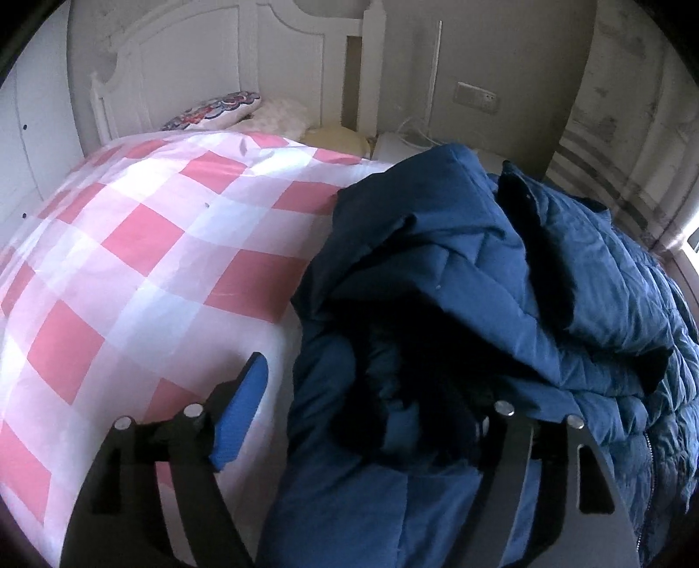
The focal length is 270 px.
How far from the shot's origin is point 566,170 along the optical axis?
54.8cm

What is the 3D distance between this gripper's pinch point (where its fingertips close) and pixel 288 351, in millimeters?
34

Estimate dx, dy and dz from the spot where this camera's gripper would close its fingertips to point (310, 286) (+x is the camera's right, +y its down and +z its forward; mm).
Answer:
(-20, -35, 3)

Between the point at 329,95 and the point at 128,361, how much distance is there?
3.102 feet

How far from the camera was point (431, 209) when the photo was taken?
10.2 cm

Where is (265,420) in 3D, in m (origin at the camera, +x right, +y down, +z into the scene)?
(-0.041, 0.064, 0.114)

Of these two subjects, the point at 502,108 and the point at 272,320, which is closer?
the point at 272,320

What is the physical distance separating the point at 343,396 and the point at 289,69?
0.999 meters

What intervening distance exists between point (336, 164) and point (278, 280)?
18.8 cm

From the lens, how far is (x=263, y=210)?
225 mm

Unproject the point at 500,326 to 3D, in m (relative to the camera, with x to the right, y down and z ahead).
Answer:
(0.054, 0.014, 0.086)

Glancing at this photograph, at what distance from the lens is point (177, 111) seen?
780mm

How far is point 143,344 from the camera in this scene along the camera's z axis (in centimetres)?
12.9

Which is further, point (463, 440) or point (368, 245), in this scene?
point (368, 245)

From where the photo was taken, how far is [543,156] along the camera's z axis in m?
0.765

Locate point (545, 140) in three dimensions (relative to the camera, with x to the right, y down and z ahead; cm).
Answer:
(74.6, -56.2, 71.4)

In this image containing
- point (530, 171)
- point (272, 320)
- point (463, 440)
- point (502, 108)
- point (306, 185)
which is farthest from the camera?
point (530, 171)

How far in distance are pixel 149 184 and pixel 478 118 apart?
0.983 metres

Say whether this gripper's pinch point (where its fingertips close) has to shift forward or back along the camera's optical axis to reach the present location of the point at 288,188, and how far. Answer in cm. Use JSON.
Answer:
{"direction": "forward", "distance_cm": 12.0}

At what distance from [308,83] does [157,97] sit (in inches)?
27.65

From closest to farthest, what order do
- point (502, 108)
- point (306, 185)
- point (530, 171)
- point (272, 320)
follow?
point (272, 320)
point (306, 185)
point (502, 108)
point (530, 171)

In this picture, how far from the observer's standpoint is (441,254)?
0.091 metres

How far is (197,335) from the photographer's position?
0.459ft

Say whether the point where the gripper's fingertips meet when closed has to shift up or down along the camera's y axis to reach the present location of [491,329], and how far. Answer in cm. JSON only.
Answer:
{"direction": "up", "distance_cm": 2.0}

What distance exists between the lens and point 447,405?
0.083m

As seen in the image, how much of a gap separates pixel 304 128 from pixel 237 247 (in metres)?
0.728

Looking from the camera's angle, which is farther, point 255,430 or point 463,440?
point 255,430
